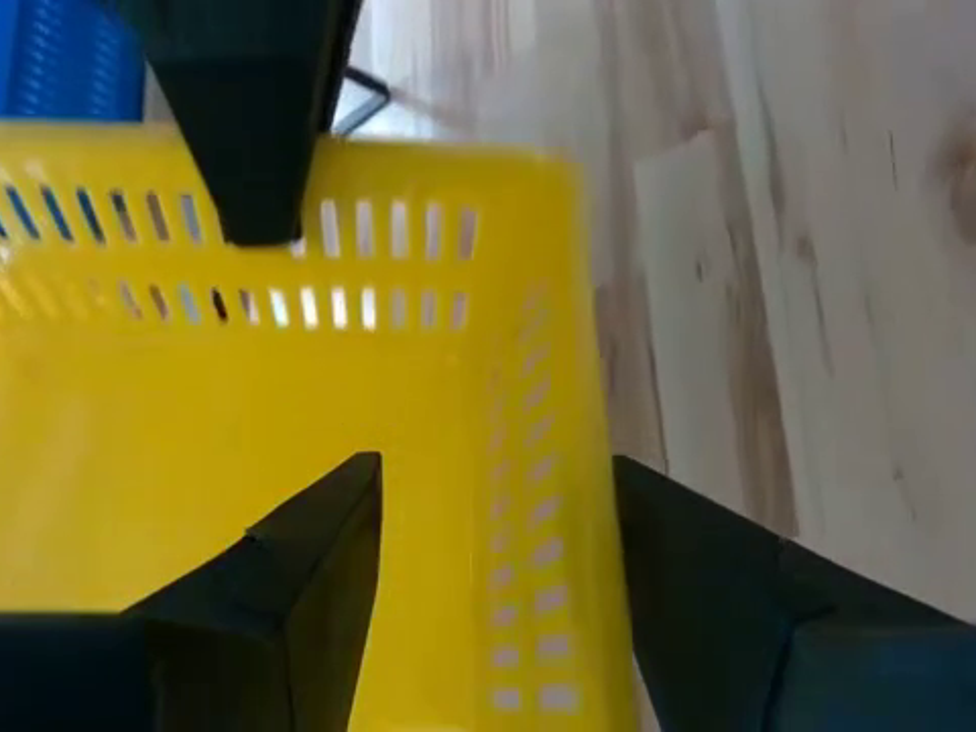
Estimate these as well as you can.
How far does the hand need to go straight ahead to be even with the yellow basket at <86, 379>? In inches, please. 2.2 in
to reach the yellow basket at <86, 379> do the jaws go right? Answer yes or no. No
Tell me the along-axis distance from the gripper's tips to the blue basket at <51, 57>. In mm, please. 221 mm
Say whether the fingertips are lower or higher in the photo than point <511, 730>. Higher
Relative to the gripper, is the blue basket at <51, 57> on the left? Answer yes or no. Yes
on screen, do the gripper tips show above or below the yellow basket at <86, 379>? Below
